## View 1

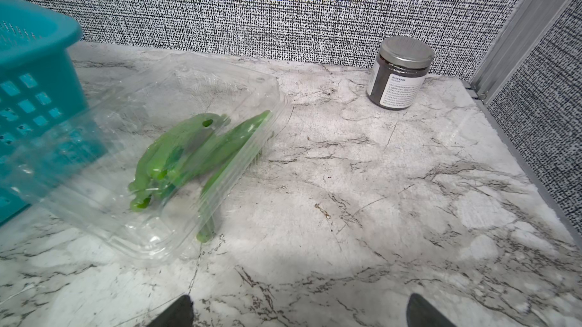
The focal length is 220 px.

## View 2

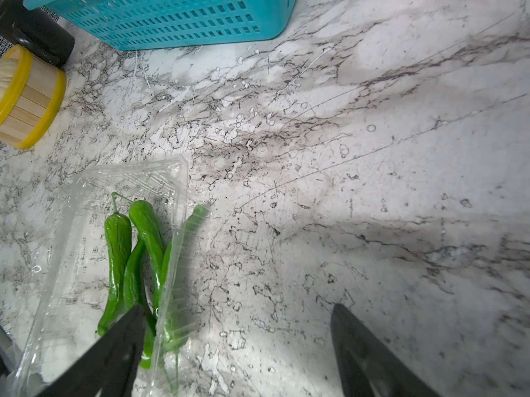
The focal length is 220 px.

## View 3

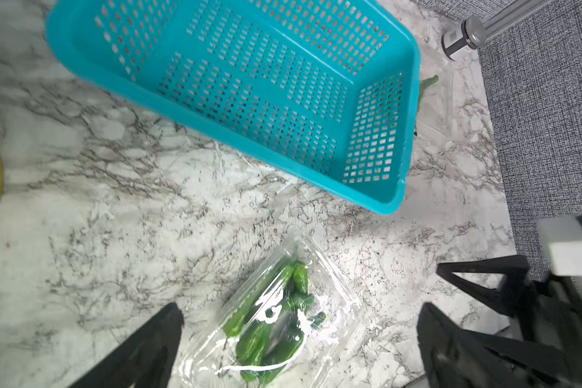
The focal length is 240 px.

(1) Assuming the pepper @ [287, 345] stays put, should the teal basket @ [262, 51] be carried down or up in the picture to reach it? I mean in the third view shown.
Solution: Down
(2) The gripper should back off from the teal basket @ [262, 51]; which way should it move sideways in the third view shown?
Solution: Right
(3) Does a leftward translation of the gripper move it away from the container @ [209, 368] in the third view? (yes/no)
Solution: No
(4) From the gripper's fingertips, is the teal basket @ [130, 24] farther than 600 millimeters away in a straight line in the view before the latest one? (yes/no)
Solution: No
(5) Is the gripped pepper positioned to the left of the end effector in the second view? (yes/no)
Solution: Yes
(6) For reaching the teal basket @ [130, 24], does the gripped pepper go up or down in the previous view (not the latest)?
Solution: Up
